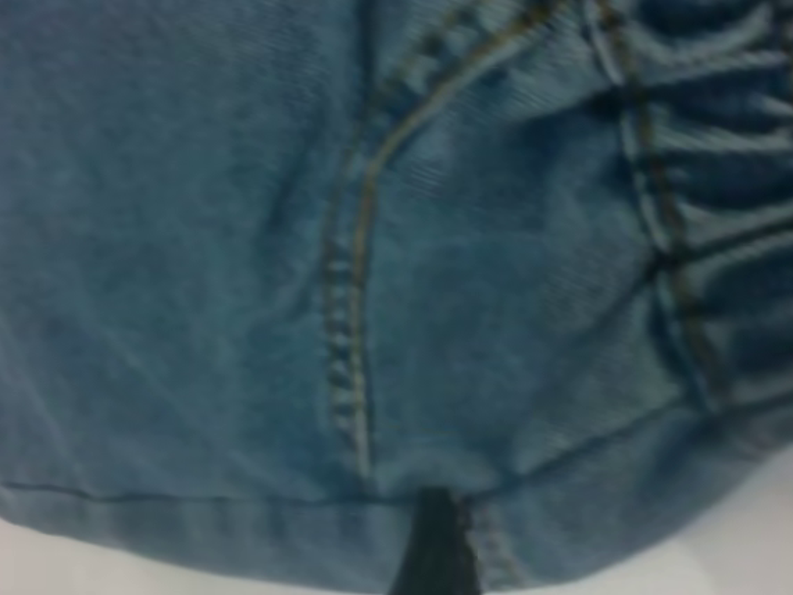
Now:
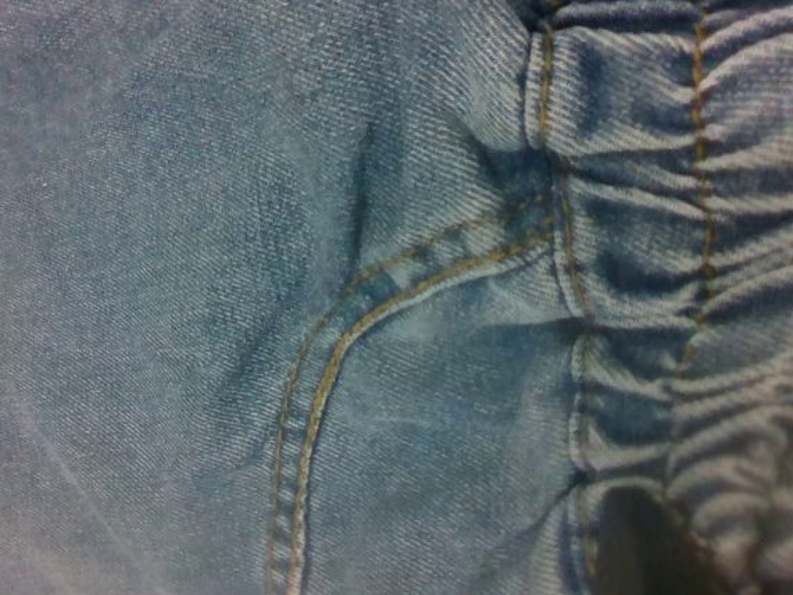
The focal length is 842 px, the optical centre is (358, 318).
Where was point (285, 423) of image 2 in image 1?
[329, 266]
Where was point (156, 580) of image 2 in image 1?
[231, 445]
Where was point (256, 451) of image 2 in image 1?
[304, 299]
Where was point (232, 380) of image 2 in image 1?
[269, 229]
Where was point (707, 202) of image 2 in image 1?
out of view
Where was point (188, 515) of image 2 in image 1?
[248, 376]
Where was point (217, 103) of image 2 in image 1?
out of view
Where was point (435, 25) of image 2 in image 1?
out of view
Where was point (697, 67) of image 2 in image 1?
out of view
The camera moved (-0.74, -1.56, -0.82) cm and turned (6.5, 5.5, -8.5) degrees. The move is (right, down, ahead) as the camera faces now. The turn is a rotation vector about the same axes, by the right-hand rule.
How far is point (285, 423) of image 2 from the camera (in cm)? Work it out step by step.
Same point in image 1: (329, 266)
Lens distortion: small
Without the rotation = (329, 266) rotated by (-6.5, -5.5, 8.5) degrees = (249, 352)
Shift in y = 352 - 423 = -71 px
Pixels from centre = 352 - 318 = 34 px
Depth = (focal length · move down - pixels from centre · move ahead) / shift = (842 · (-1.56) - 34 · (-0.82)) / (-71) = (-1313.52 - (-27.88)) / (-71) = -1285.64 / (-71) = 18.1 cm
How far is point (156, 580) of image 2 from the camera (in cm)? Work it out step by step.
Same point in image 1: (231, 445)
Lens distortion: small
Without the rotation = (231, 445) rotated by (-6.5, -5.5, 8.5) degrees = (118, 521)
Shift in y = 521 - 580 = -59 px
Pixels from centre = 521 - 318 = 203 px
Depth = (focal length · move down - pixels from centre · move ahead) / shift = (842 · (-1.56) - 203 · (-0.82)) / (-59) = (-1313.52 - (-166.46)) / (-59) = -1147.06 / (-59) = 19.4 cm
